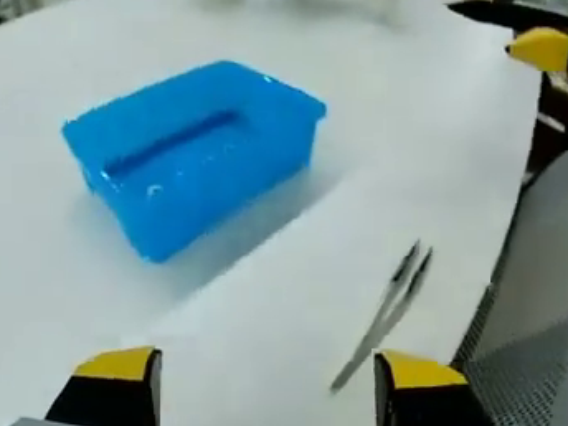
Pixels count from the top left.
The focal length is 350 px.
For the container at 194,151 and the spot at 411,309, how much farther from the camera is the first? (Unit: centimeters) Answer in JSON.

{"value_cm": 7.9}

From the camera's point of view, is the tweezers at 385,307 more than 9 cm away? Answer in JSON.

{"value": true}

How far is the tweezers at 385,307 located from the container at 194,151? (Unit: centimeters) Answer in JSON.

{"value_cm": 19.1}

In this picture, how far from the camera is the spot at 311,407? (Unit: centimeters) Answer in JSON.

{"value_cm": 15.7}

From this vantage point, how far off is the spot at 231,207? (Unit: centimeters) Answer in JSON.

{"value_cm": 23.5}

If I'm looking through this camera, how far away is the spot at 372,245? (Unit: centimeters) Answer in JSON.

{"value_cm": 23.3}

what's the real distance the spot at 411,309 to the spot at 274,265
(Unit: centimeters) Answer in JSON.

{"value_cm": 9.0}

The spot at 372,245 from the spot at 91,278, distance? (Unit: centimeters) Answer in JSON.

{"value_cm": 18.6}

